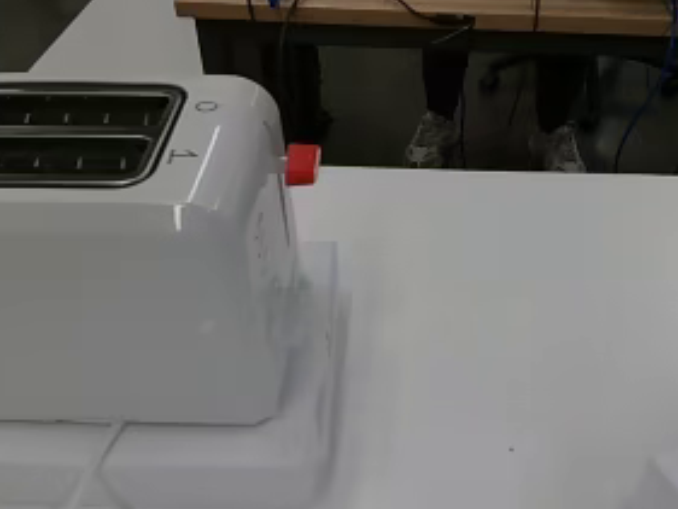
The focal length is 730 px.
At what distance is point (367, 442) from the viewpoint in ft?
1.777

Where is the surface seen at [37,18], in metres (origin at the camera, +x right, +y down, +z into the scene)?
(-1.134, -0.892, 2.815)

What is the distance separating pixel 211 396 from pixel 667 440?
13.00 inches

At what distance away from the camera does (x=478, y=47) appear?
50.18 inches

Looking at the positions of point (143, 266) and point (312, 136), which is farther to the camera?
point (312, 136)

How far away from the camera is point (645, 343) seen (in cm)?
59.9

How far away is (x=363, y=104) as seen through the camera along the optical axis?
8.092 ft

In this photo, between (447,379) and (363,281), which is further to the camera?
(363,281)

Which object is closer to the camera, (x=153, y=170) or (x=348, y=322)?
(x=153, y=170)

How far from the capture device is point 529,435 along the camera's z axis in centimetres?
54.0

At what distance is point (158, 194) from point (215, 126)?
0.220ft

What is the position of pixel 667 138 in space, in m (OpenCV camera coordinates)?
(1.002, -0.354, 2.235)

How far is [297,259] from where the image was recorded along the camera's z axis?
1.846ft

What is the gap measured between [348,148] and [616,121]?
0.849m

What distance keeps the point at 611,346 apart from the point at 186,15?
100.0 cm

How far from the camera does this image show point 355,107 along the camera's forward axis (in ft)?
8.057

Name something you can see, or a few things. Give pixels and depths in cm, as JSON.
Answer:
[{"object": "toaster", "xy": [121, 249], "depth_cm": 39.2}]

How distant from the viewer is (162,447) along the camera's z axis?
1.580 ft
